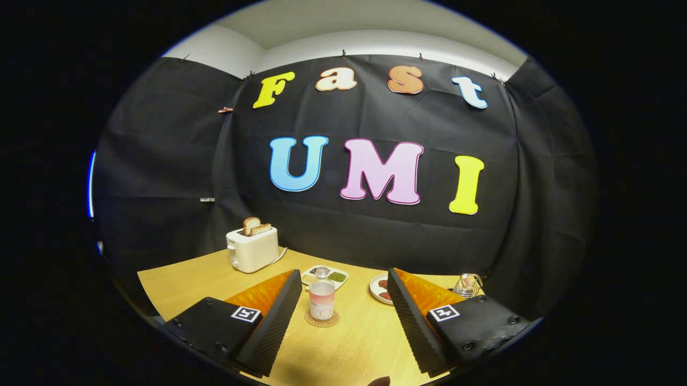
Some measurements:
Operator: Which is at a greater distance from the camera, the spot at pixel (450, 220) or the spot at pixel (293, 323)?
Robot: spot at pixel (450, 220)
Operator: Which is at a greater distance from the camera, the spot at pixel (321, 311) or the spot at pixel (287, 185)?
Robot: spot at pixel (287, 185)
Operator: Depth estimate for the spot at pixel (352, 172), please. Measure in inches. A rough figure will do. Leave out the unit.
Robot: 29
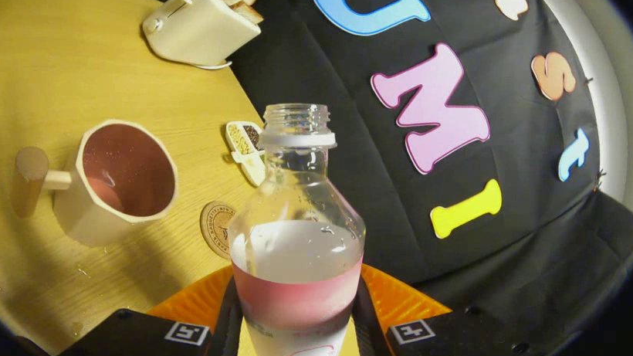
Operator: Which is at a greater distance from the camera, the cream toaster located at (202, 24) or the beige faceted cup located at (117, 183)?
Robot: cream toaster
Operator: Which is at a greater distance from the camera, the round brown coaster located at (218, 227) or the spot at pixel (474, 249)?
Robot: spot at pixel (474, 249)
Operator: Depth estimate for the spot at pixel (479, 3), please. Measure in inches. A rough figure will do. Leave out the unit.
Robot: 19
